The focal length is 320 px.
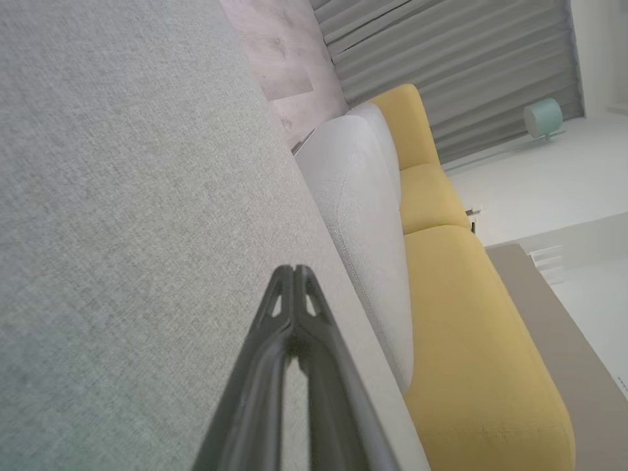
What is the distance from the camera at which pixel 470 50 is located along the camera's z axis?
310.4cm

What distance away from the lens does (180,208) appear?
162mm

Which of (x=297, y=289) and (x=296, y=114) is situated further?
(x=296, y=114)

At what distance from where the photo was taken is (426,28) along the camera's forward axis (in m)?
3.090

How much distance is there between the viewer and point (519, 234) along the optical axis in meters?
1.873

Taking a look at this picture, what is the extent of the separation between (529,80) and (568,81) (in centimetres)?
33.5

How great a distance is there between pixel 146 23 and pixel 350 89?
3570 millimetres

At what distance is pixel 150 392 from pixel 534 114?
3507mm

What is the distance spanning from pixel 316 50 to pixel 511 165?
6.263 ft

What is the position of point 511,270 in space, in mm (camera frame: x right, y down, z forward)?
(985, 176, 1641)

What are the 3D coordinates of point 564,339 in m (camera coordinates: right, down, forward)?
(0.913, 0.382, 1.184)

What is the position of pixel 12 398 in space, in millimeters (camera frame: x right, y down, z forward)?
(-88, 47, 81)

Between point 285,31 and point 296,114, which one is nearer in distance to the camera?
point 296,114

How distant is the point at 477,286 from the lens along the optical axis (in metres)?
1.165

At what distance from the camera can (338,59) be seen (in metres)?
3.334

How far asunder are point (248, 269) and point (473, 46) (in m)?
3.716

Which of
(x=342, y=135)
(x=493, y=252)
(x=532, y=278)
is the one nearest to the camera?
(x=342, y=135)

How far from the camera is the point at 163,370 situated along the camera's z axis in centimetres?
12.6

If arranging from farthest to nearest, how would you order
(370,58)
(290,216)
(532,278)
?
1. (370,58)
2. (532,278)
3. (290,216)

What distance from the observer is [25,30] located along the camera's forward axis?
0.115 meters

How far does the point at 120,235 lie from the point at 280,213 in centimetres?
15.2

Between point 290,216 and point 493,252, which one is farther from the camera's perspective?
point 493,252

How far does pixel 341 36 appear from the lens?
3240mm
